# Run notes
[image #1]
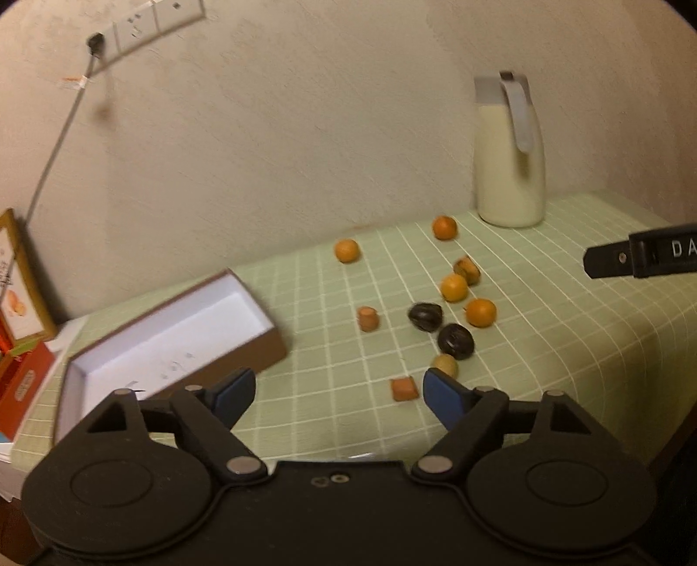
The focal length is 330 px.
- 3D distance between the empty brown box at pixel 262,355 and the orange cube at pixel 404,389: 160 millimeters
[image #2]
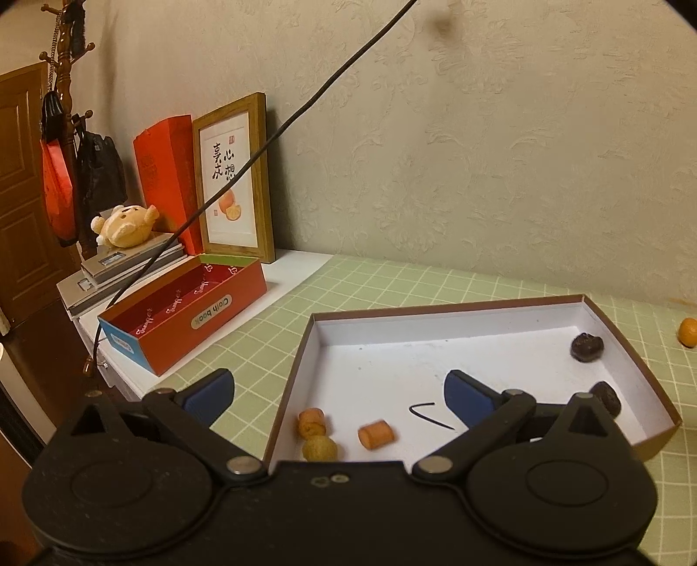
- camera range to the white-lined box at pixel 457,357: 324 millimeters
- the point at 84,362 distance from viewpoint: 1030 millimeters
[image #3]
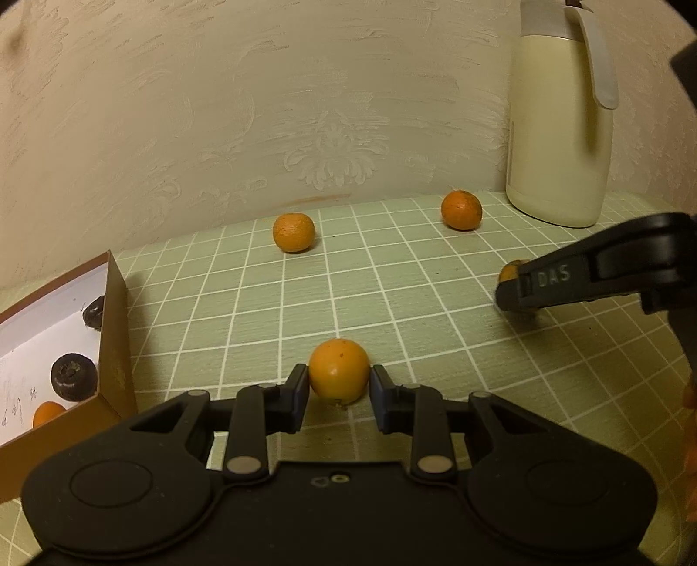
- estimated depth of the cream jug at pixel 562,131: 241 millimeters
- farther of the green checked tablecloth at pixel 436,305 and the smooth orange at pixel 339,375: the green checked tablecloth
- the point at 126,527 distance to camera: 35 millimeters
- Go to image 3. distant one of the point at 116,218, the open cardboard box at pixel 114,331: the point at 116,218
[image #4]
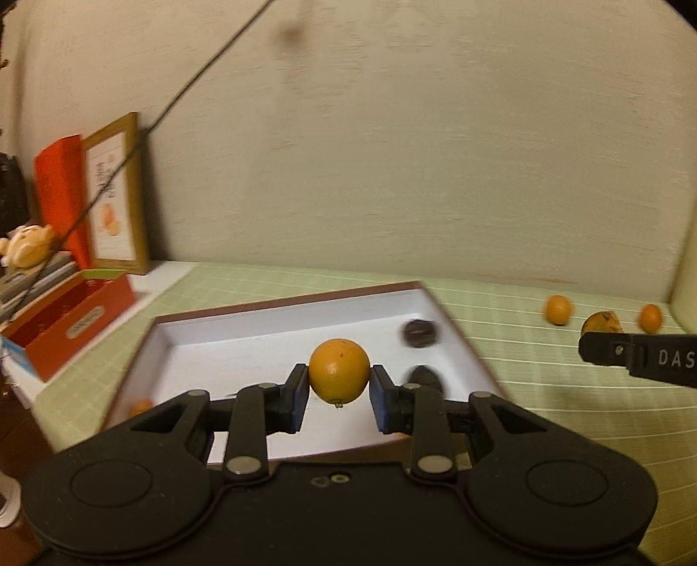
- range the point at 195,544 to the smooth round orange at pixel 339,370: 108 millimeters
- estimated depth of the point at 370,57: 372 millimeters
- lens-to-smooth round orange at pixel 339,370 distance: 142 millimeters
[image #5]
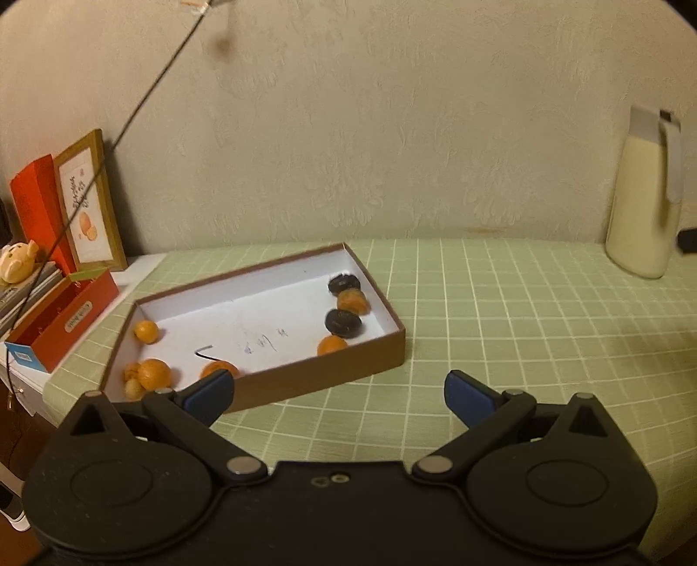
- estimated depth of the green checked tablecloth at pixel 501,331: 330 millimeters
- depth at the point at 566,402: 236 millimeters
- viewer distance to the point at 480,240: 503 millimeters
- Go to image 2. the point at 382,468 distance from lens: 61 millimeters
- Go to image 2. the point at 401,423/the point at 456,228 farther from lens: the point at 456,228
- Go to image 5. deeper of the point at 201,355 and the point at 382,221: the point at 382,221
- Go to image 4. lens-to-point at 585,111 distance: 304 millimeters
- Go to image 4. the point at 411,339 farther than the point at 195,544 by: 297 millimeters
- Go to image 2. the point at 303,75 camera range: 500 millimeters
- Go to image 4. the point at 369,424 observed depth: 257 millimeters
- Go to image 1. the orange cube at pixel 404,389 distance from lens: 272 millimeters
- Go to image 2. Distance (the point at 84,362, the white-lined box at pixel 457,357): 1415 millimeters
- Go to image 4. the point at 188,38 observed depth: 413 millimeters
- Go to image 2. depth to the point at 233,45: 534 millimeters
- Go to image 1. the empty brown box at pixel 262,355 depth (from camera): 343 millimeters
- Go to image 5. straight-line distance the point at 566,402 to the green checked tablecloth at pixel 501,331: 115 millimeters
